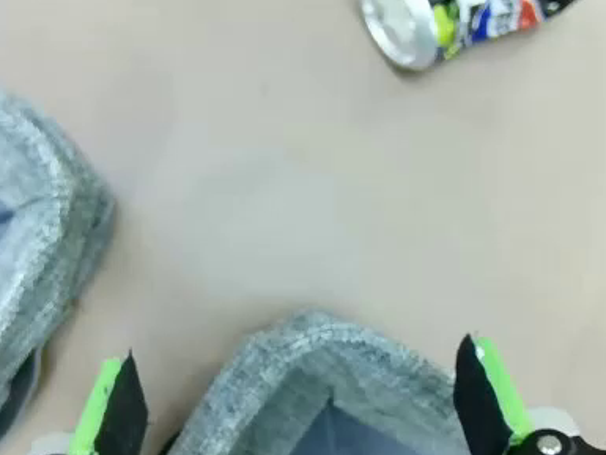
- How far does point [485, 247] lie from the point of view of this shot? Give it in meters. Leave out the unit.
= 0.270
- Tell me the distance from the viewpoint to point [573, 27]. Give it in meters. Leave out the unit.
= 0.295
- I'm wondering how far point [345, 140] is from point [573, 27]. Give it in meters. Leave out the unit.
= 0.161
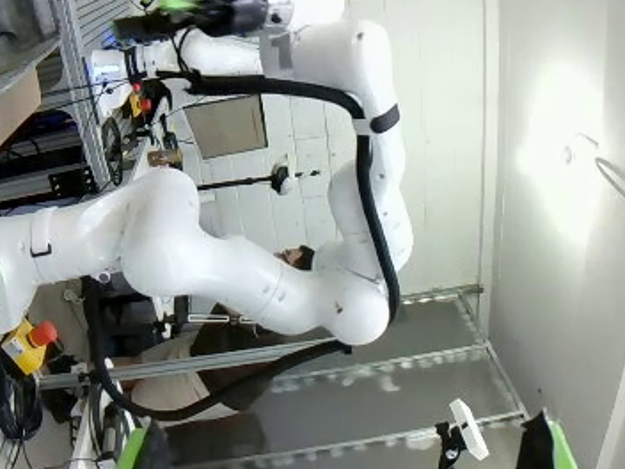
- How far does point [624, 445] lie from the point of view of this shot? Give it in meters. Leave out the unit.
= 2.749
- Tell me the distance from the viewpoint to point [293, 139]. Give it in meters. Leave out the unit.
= 4.056
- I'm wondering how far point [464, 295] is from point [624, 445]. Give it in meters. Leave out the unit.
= 2.042
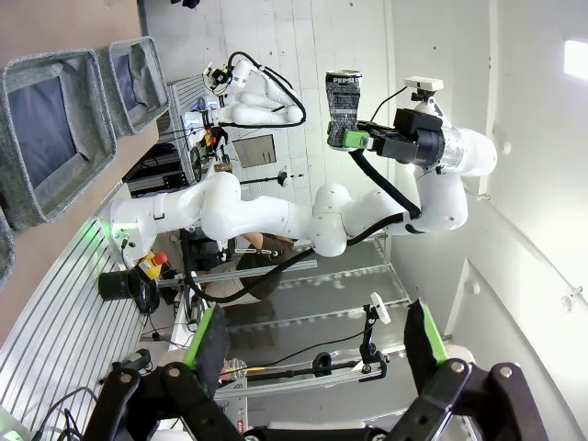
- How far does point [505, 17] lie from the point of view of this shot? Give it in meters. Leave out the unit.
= 1.568
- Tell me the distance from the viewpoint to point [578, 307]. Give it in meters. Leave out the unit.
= 1.318
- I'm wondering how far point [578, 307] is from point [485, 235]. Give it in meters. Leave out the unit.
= 1.034
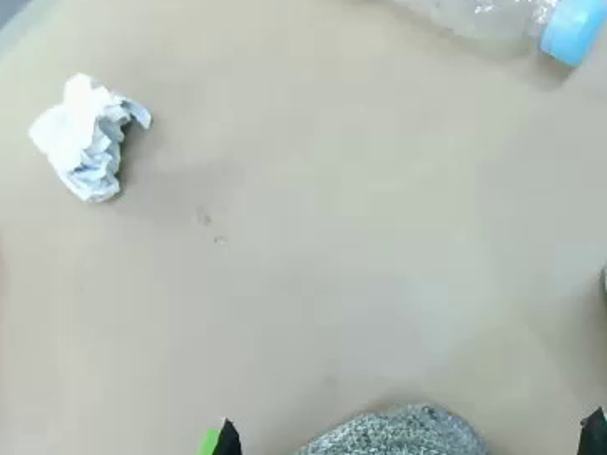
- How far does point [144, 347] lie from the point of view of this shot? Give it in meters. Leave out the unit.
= 0.267
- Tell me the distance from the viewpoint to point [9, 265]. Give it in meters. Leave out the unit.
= 0.299
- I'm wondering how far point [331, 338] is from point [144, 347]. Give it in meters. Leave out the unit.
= 0.088
